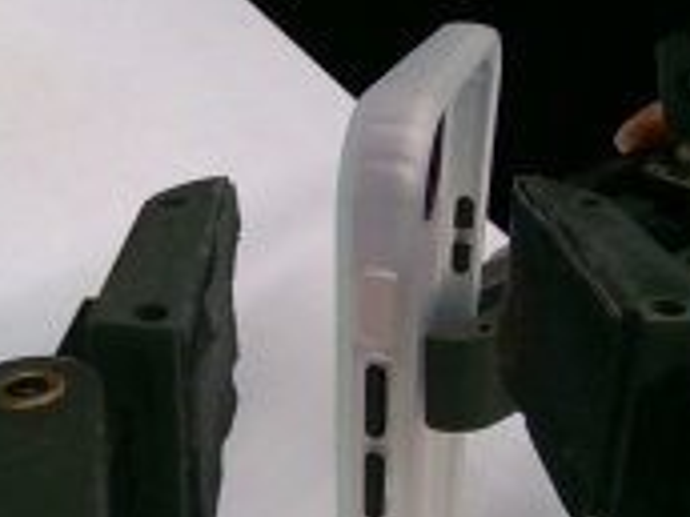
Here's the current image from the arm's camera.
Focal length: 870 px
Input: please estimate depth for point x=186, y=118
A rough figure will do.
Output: 46 centimetres
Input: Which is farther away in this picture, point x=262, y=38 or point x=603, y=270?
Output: point x=262, y=38
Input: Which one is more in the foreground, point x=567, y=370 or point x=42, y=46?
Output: point x=567, y=370
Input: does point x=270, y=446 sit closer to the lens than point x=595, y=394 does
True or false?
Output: false
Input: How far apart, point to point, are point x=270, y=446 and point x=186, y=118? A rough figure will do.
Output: 20 centimetres
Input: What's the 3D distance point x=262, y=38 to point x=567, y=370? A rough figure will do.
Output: 52 centimetres
